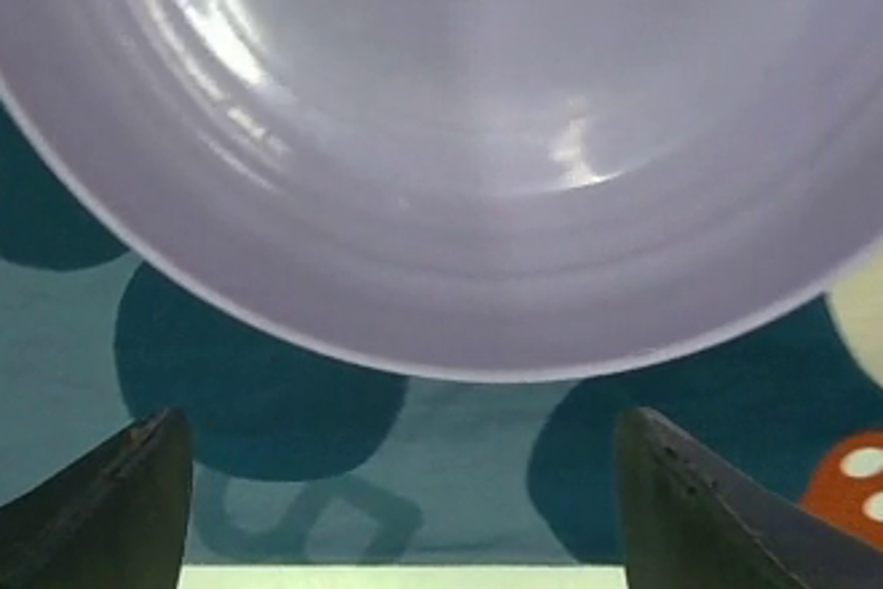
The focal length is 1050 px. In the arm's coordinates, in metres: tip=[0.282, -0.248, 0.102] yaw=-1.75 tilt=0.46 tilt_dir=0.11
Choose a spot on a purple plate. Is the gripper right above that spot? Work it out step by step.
Purple plate: at (493, 17)
Going straight down, the gripper lands at: (452, 237)
Offset right in the picture ≈ 0.007 m
Offset up in the picture ≈ 0.045 m
Picture right, in the arm's axes = (cos(yaw), sin(yaw)) = (cos(-1.75), sin(-1.75)) = (-0.178, -0.984)
Picture up, in the arm's axes = (-sin(yaw), cos(yaw)) = (0.984, -0.178)
Move = offset right × picture right + offset up × picture up = 0.007 × (-0.178, -0.984) + 0.045 × (0.984, -0.178) = (0.043, -0.015) m
Goal = tip + move = (0.282, -0.248) + (0.043, -0.015) = (0.325, -0.263) m
Distance to move = √(0.043² + (-0.015)²) = 0.046 m
Lined up (within 0.02 m)? 0.046 ≥ 0.02, so no
